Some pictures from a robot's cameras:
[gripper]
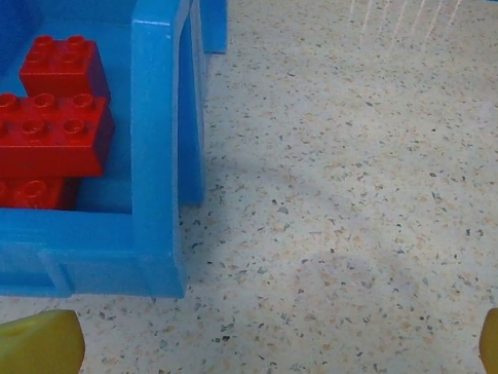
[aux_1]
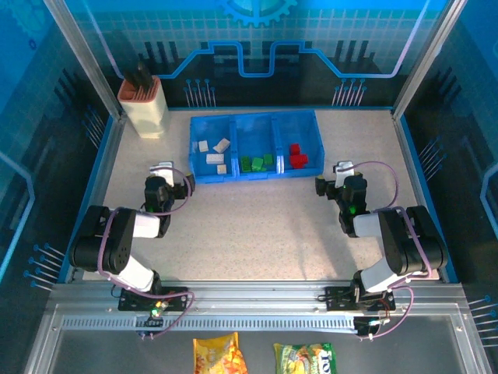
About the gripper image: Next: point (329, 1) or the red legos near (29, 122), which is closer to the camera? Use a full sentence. Between point (329, 1) and the red legos near (29, 122), the lens is nearest to the red legos near (29, 122).
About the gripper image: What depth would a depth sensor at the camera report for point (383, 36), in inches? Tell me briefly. The z-distance from the camera to point (383, 36) is 12.4 inches.
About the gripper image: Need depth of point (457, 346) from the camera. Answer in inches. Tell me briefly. The picture puts point (457, 346) at a depth of 6.3 inches.
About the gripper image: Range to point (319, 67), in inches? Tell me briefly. Point (319, 67) has a depth from the camera of 11.2 inches.
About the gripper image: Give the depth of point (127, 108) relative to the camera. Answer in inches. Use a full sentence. From where the picture was taken, point (127, 108) is about 9.3 inches away.
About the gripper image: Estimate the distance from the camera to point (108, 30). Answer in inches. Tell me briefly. The range from the camera to point (108, 30) is 11.1 inches.
